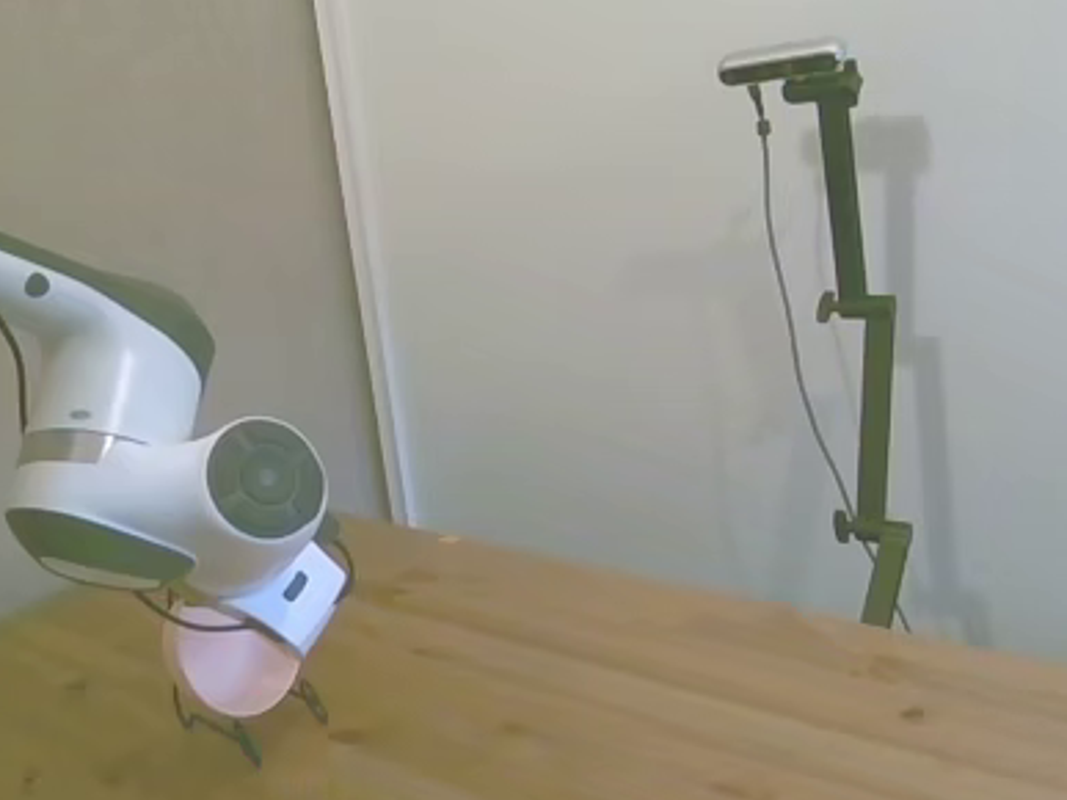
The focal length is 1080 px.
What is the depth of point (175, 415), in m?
0.640
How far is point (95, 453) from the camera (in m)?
0.602
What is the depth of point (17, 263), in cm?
58.5
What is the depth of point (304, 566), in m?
0.737
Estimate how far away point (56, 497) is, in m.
0.593
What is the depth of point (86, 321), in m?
0.627
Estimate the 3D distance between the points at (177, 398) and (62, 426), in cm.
6.8
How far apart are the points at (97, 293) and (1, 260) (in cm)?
6.3
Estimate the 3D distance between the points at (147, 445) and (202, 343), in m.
0.087
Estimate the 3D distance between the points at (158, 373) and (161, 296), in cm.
4.9
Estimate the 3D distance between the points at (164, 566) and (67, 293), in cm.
16.4
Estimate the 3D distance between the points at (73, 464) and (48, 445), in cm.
2.1
